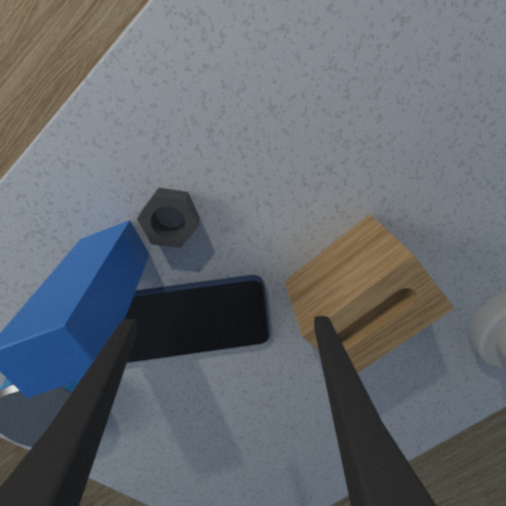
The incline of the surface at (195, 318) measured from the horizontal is 0 degrees.
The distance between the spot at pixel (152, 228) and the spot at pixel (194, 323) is 10 cm.
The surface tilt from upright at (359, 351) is 90 degrees.
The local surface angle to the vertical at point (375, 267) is 0 degrees.
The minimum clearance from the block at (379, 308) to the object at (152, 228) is 9 cm.
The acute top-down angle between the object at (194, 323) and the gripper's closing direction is 6 degrees.
